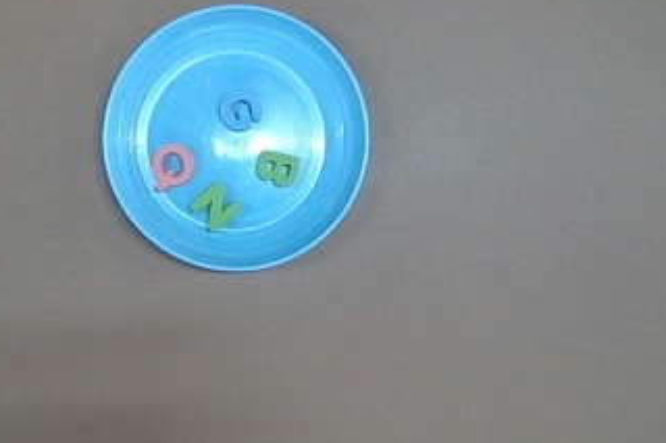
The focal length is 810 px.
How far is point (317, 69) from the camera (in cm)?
60.8
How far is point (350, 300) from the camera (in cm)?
62.4
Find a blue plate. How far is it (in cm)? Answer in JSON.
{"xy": [234, 136], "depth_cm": 61.9}
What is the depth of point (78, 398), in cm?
63.2
